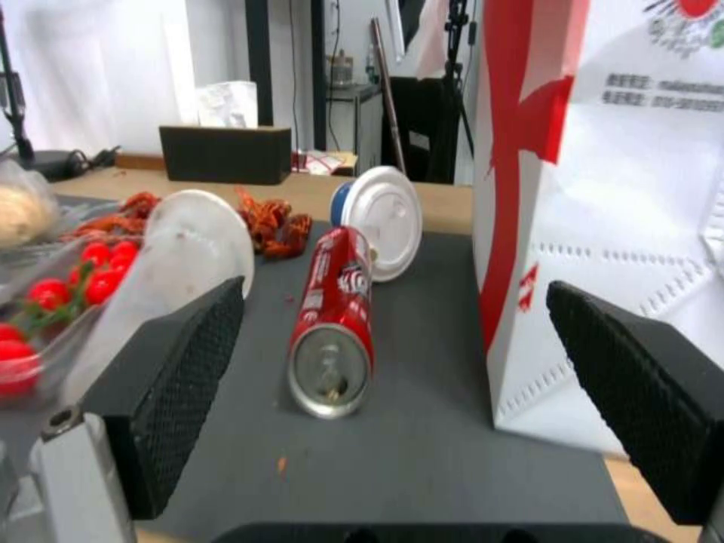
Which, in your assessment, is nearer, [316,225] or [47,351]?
[47,351]

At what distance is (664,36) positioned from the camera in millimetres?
162

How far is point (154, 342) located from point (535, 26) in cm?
21.2

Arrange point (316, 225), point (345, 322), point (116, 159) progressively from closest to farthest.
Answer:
point (345, 322) → point (316, 225) → point (116, 159)

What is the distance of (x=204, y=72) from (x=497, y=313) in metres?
0.792

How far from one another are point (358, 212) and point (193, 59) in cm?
60.8

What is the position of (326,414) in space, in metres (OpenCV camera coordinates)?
(-0.024, 0.071, 0.244)

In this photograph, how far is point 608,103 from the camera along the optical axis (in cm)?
17.3

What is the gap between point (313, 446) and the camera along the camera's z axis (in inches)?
8.96

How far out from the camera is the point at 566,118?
0.177 m

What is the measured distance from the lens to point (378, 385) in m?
0.272

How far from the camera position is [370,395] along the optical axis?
0.864 ft

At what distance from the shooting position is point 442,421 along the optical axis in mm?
244

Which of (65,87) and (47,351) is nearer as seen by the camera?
(47,351)

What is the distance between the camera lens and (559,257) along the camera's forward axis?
0.196m

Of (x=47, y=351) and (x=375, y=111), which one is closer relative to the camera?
(x=47, y=351)

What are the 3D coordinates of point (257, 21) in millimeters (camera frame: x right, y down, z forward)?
(-242, -434, 842)

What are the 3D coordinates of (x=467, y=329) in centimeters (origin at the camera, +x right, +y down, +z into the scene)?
(9.5, 3.8, 33.0)

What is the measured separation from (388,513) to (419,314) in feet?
0.574

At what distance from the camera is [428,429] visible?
0.238m

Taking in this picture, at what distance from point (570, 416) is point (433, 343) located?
0.378 feet

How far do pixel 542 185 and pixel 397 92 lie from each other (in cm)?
255.7

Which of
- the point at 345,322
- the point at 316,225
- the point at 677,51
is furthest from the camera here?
the point at 316,225
